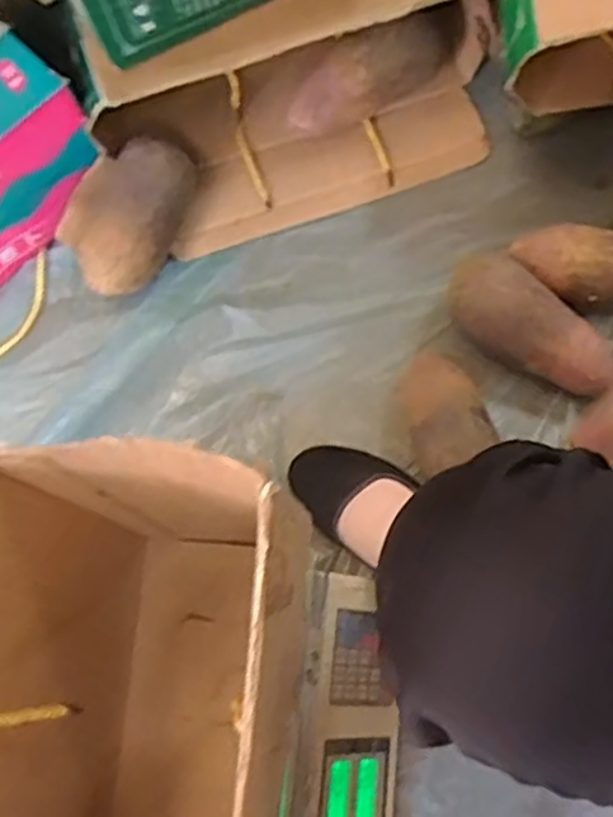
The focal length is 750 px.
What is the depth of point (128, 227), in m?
0.676
